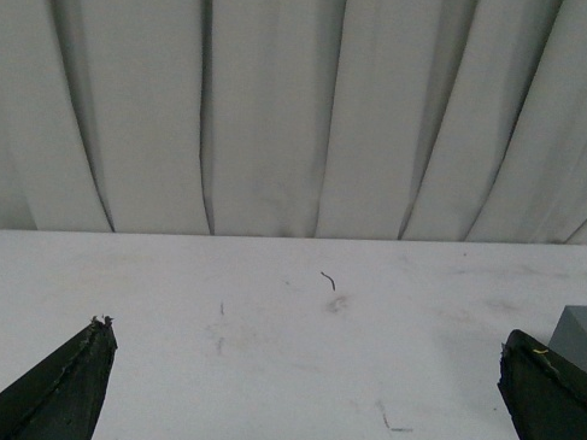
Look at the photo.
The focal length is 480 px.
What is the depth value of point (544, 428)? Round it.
9 cm
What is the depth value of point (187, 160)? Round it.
53 cm
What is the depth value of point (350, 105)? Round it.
50 cm
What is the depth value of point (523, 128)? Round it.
53 cm
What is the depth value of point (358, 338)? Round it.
47 cm
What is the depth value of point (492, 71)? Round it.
50 cm
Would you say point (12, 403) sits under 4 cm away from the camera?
No
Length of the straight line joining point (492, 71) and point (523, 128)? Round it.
8 cm
